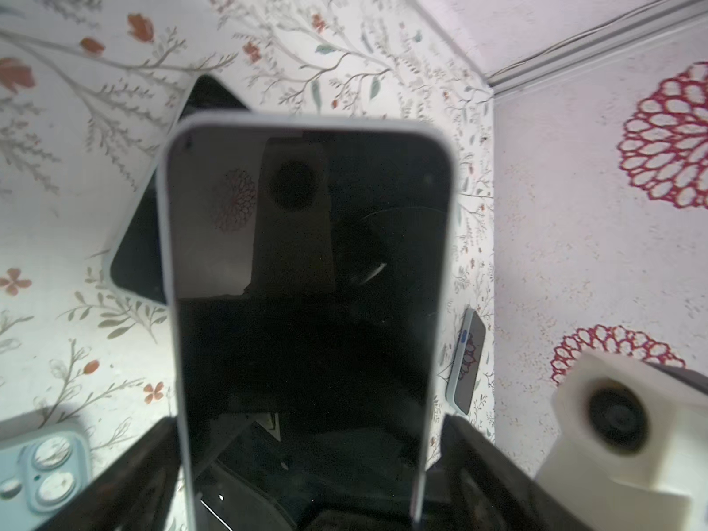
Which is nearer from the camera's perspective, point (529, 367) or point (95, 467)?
point (95, 467)

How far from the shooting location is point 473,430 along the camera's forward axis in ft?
0.281

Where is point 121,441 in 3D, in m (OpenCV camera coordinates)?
(-0.133, 0.095, 0.156)

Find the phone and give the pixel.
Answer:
(304, 276)

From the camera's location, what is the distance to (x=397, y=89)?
0.363m

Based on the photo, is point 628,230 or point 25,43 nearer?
point 25,43

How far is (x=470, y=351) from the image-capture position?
488mm

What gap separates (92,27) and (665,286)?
0.746 meters

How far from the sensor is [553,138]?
0.617 m

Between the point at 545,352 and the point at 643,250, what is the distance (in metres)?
0.221

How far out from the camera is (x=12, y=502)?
12.2cm

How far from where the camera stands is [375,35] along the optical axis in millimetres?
333

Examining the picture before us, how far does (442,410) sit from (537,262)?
363mm

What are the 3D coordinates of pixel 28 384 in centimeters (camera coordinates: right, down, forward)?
(-16.0, 5.5, 12.7)

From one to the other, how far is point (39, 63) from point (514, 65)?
2.386 feet

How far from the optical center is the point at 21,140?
0.411ft

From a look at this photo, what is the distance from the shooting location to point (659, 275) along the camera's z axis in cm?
53.3
